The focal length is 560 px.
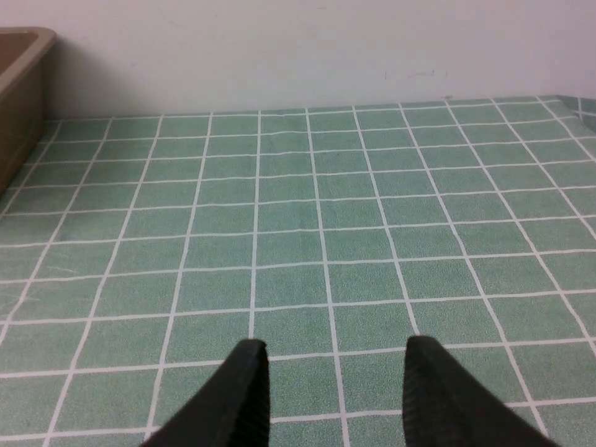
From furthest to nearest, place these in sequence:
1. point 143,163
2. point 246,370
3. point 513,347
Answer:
point 143,163 → point 513,347 → point 246,370

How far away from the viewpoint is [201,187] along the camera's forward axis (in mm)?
458

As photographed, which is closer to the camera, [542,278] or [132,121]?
[542,278]

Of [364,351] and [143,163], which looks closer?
[364,351]

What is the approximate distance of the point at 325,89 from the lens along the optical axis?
56.8 cm

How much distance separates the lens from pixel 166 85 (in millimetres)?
561

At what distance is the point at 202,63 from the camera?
1.801 ft

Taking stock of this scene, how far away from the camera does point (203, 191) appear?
45.4 cm

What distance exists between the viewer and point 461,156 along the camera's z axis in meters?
0.482

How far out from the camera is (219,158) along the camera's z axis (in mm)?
499

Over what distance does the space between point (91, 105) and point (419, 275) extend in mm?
385

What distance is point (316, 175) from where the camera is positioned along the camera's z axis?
0.467 meters

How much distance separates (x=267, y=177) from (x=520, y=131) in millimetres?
237

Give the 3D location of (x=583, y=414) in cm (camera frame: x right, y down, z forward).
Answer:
(13.9, 9.3, 27.0)

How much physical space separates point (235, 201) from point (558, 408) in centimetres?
26.6

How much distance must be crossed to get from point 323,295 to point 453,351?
0.085 meters

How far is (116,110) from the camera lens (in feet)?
1.886

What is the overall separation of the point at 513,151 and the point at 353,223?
0.577 ft

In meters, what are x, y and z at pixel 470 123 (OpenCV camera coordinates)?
(0.163, -0.095, 0.530)

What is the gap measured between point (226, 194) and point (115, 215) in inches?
3.29

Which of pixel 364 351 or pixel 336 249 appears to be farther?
pixel 336 249

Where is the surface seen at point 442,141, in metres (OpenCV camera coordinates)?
(0.130, -0.074, 0.504)

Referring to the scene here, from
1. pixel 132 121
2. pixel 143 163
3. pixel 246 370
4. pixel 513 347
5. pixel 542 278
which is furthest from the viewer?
pixel 132 121
